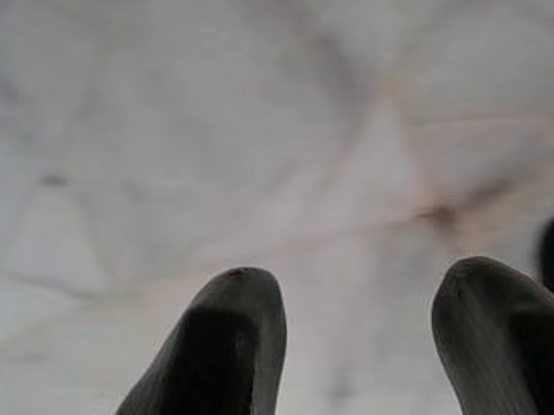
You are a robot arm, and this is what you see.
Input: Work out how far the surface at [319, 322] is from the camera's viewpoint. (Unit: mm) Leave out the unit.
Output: 686
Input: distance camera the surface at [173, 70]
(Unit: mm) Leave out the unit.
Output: 820
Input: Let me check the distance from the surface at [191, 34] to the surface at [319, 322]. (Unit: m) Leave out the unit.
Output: 0.407
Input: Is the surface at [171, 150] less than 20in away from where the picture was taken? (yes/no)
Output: No
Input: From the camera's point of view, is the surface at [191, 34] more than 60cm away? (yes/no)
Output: Yes
